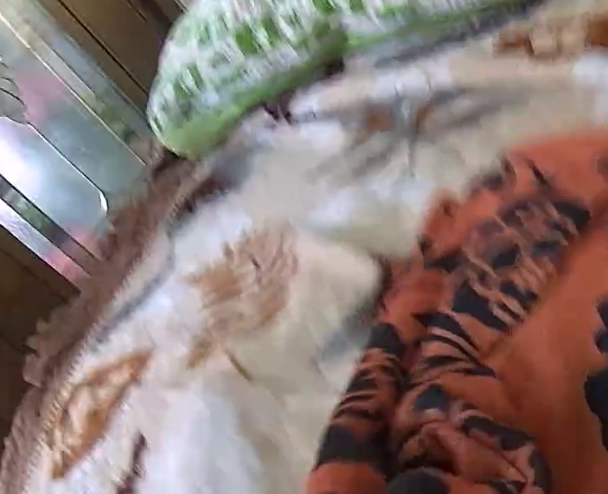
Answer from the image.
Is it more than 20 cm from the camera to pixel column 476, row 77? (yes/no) yes
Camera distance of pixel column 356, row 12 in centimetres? 49 cm
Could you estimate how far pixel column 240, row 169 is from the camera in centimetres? 58 cm
